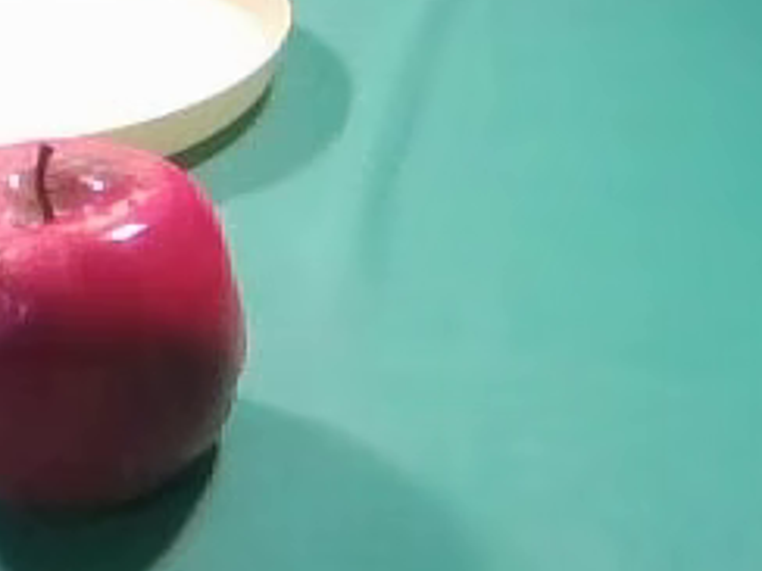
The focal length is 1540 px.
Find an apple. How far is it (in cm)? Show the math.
Pixel: (54, 291)
Edges: (32, 143), (84, 508)
Span in the image = sqrt((84 - 32)^2 + (508 - 143)^2) = 369 px
Actual span ≈ 7.7 cm
Depth = focal length * actual span / span in the image = 1540 * 7.7 / 369 = 32.1 cm
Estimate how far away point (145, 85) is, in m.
0.49
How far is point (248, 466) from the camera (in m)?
0.35
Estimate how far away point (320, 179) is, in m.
0.46
